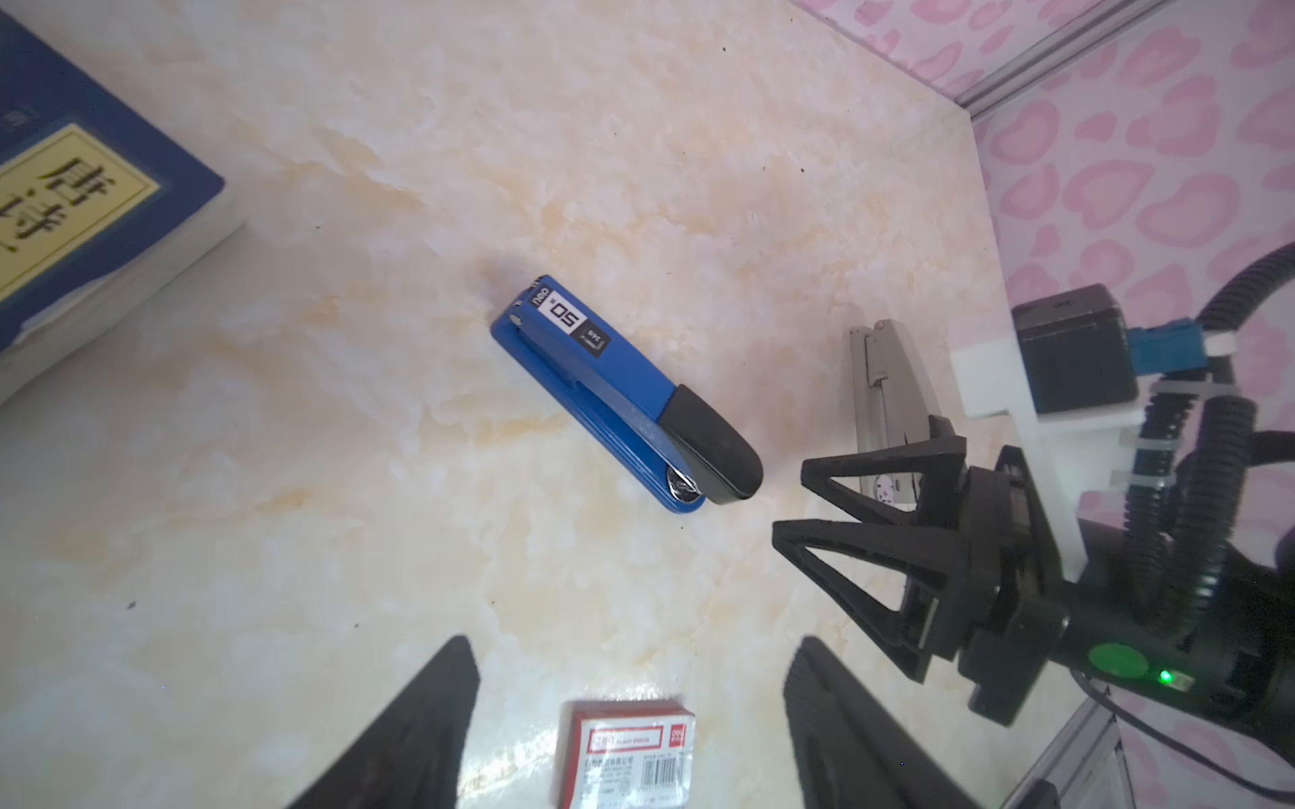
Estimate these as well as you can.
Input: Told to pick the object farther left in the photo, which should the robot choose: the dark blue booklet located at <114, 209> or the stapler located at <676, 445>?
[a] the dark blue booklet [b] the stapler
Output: a
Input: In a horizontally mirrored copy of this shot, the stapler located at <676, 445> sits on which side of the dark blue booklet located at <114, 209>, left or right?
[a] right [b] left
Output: b
